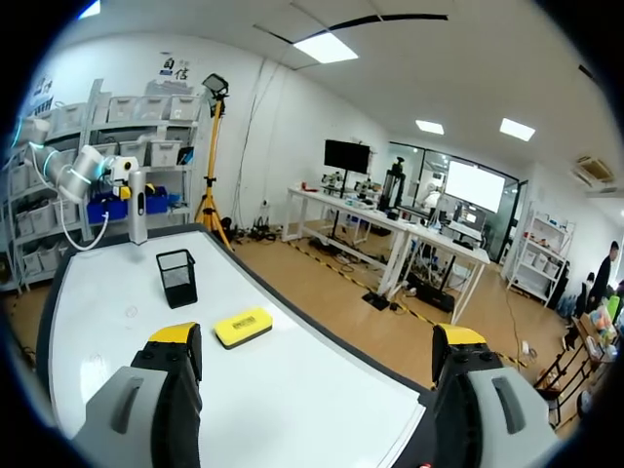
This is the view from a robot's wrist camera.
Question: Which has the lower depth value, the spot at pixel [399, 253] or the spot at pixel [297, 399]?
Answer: The spot at pixel [297, 399]

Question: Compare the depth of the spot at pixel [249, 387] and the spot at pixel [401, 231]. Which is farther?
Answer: The spot at pixel [401, 231]

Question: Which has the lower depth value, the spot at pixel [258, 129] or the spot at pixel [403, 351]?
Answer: The spot at pixel [403, 351]

